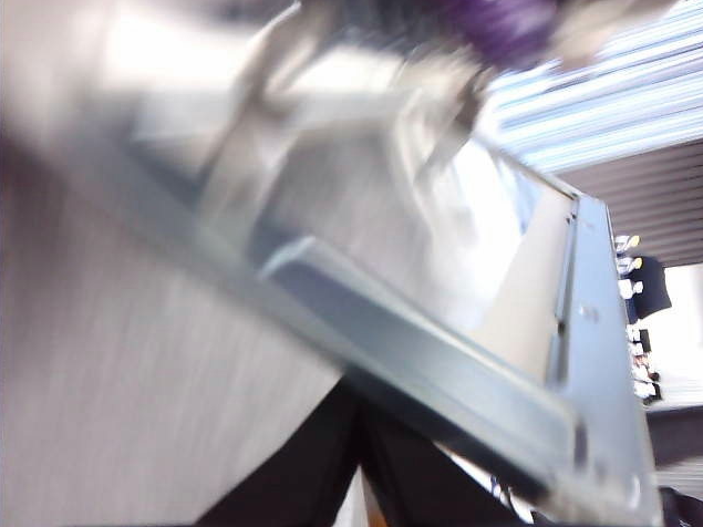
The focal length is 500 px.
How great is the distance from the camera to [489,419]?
103mm

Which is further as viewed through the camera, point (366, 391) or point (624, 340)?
point (624, 340)

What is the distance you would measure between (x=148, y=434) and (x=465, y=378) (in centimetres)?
13.5

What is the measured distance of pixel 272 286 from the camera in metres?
0.130

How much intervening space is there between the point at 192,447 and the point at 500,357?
138 millimetres

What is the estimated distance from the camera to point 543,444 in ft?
0.338

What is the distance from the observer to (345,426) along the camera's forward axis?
9.6cm

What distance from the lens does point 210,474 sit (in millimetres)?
214

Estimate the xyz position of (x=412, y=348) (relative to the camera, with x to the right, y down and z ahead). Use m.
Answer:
(0.014, 0.020, 0.116)

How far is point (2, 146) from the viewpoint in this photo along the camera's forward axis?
0.521ft

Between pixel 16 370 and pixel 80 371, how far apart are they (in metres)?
0.021

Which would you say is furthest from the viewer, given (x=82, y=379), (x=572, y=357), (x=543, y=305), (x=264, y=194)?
(x=264, y=194)

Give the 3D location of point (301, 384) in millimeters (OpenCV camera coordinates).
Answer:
(-28, 67, 279)

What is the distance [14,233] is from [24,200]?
11mm

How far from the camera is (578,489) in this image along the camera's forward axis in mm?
97

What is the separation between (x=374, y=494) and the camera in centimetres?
9.7

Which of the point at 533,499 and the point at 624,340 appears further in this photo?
the point at 624,340

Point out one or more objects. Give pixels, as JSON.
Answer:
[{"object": "purple eggplant", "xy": [506, 23]}]
